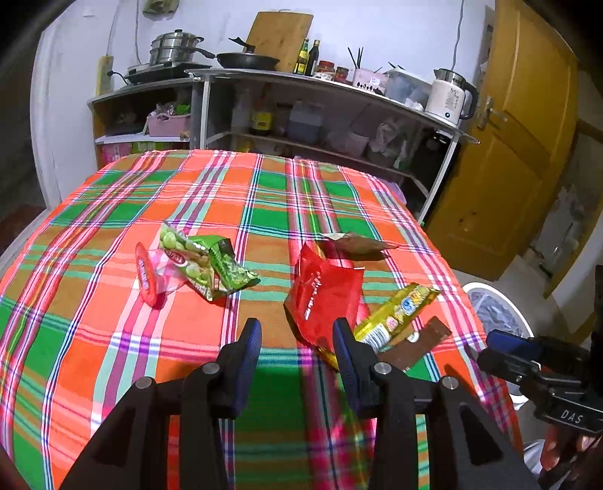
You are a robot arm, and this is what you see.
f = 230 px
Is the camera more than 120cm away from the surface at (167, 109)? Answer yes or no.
no
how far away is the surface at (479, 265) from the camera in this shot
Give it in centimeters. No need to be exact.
That's 114cm.
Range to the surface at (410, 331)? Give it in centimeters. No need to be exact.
That's 18cm.
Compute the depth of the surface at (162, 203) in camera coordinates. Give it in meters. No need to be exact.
The depth is 0.25m.
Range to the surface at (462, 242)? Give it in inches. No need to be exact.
Roughly 42in.
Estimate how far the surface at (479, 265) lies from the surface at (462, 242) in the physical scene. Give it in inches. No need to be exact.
The distance is about 11in.
